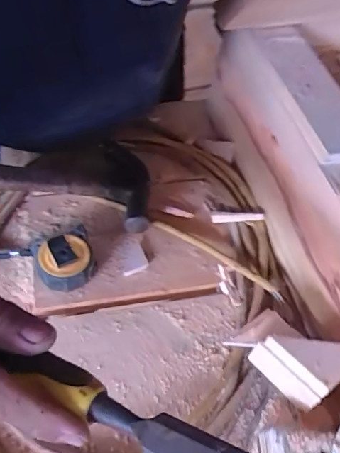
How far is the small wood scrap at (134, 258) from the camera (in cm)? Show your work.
Edge pixels: (130, 241), (130, 276)
Physical size ≈ 3.8 cm
Size in the image = 276 - 241 = 35 px
Focal length ≈ 410 px
Depth = focal length × physical size / size in the image = 410 × 3.8 / 35 = 44.5 cm
